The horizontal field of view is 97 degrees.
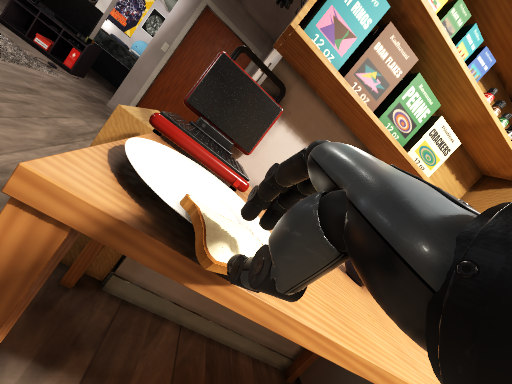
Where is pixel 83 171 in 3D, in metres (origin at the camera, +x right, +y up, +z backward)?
(-0.167, 0.020, -0.219)

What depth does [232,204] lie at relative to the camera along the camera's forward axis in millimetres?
441

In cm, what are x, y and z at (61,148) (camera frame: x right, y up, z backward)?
(-140.9, 31.5, -163.9)

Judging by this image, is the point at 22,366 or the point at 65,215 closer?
the point at 65,215

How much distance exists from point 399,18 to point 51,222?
106.1 centimetres

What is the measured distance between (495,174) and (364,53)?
94.9cm

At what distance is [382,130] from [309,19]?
1.426 feet

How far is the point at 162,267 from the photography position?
0.718 ft

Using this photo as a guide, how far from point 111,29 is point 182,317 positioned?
23.248ft

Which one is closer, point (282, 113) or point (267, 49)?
point (282, 113)

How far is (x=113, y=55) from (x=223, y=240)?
5160 millimetres

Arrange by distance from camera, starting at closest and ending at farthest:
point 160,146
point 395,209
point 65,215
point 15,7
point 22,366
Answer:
point 395,209, point 65,215, point 160,146, point 22,366, point 15,7

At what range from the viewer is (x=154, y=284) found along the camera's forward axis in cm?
102.3

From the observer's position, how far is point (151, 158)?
320 millimetres

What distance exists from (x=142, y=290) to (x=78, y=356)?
0.975 ft

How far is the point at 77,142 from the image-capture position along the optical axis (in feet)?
6.13

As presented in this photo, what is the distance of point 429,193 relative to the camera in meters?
0.07

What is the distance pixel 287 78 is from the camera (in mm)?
855

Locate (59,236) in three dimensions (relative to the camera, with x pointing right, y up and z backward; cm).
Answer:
(-17.2, -3.9, -19.8)

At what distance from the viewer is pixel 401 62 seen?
2.430 feet

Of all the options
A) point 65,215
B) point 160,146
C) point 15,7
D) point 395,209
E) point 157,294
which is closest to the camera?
point 395,209

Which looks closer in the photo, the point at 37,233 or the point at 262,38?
the point at 37,233

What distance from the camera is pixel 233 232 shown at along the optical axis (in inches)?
9.76
